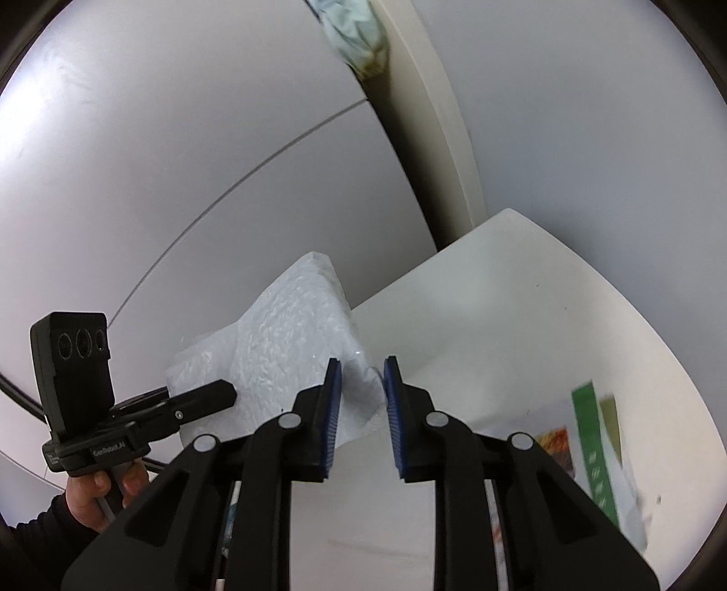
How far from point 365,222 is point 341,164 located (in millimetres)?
93

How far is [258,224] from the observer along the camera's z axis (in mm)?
327

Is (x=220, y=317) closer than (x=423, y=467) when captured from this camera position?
No

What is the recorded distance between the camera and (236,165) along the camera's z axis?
0.894 ft

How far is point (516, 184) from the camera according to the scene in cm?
26.1

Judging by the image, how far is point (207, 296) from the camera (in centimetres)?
35.7

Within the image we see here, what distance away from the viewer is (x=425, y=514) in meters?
0.143

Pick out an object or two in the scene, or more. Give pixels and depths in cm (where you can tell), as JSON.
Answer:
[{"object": "white table", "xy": [500, 318], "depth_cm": 19.9}, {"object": "green printed leaflet", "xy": [595, 450]}]

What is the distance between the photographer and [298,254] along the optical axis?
37.6 centimetres

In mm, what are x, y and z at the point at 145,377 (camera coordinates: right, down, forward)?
(-395, 143, 390)

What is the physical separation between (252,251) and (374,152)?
204mm

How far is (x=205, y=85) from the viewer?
200mm

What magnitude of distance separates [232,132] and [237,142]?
0.048 feet

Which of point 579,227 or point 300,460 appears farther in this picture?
point 579,227

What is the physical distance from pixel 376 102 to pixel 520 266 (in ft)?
1.008

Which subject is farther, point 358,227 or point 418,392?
point 358,227

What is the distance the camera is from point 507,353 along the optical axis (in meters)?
0.182

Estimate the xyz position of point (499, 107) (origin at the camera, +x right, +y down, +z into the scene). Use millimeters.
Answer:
(136, -188, 201)
